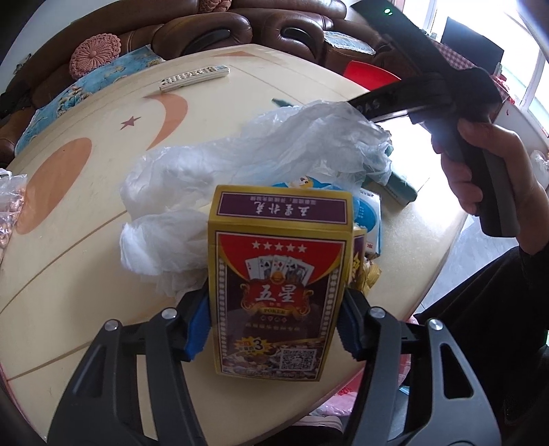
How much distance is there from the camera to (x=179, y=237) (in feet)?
0.311

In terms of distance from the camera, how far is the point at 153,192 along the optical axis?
0.106 metres

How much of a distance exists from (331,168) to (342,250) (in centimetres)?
6.7

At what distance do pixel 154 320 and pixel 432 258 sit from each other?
8.96 inches

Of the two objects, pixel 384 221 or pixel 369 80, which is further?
pixel 369 80

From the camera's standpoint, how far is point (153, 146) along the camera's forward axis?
8.58 inches

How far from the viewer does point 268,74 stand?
360mm

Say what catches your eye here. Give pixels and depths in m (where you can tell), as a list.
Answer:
- blue-and-white carton (369, 220): 0.152 m
- cream table (86, 213)
- crumpled clear plastic bag (247, 158)
- playing-card box (278, 285): 0.086 m

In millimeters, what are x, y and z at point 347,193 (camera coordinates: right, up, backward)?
(32, 12, -89)

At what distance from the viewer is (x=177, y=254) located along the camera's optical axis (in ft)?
0.311

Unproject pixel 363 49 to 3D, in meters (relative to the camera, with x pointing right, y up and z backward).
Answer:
(0.724, 1.393, -1.170)

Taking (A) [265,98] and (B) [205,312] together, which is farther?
(A) [265,98]

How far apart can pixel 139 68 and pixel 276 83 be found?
0.819m

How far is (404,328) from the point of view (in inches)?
2.69

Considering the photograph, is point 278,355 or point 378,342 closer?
point 378,342

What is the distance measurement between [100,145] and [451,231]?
1.619 feet

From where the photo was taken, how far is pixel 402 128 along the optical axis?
294 millimetres

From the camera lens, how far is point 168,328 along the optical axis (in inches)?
2.59
